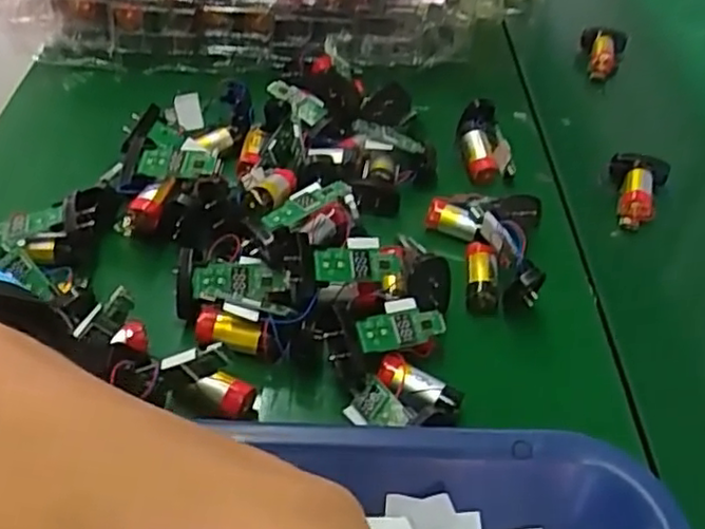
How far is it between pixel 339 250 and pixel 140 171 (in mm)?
116

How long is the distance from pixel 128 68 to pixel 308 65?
13.2 cm

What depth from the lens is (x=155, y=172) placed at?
1.165ft

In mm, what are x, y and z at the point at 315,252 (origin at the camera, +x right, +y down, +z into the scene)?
(-16, -5, 312)

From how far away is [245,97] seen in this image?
422 mm

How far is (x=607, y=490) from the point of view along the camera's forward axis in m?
0.250

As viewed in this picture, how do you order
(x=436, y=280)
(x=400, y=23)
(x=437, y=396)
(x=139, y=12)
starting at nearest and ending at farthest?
(x=437, y=396) → (x=436, y=280) → (x=139, y=12) → (x=400, y=23)

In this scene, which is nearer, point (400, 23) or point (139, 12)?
point (139, 12)

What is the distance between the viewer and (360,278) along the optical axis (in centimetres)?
31.9

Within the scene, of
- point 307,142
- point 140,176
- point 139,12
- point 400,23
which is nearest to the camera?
point 140,176

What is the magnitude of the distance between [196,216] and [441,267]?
0.122 metres

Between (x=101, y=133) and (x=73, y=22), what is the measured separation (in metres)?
0.084

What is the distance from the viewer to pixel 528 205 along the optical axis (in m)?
0.368

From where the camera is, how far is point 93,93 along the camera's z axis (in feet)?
1.640

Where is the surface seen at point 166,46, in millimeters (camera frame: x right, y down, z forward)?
(-127, -148, 483)

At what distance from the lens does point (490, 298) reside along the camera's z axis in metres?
0.339

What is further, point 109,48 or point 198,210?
point 109,48

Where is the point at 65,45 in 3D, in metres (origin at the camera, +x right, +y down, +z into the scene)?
(-0.194, -0.148, 0.479)

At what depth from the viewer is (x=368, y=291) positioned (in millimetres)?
324

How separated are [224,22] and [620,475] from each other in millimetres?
372

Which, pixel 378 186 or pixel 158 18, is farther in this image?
pixel 158 18

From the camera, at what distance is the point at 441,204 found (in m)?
0.382

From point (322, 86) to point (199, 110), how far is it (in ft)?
0.241
